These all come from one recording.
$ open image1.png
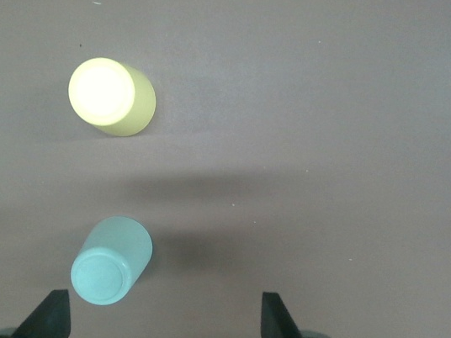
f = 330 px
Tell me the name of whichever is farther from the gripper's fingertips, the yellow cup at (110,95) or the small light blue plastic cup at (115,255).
The yellow cup
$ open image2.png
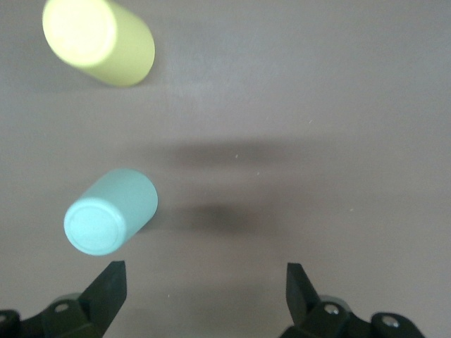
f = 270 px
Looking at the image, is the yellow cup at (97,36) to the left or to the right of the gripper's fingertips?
Left
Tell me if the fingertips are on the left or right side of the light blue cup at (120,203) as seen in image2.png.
Right
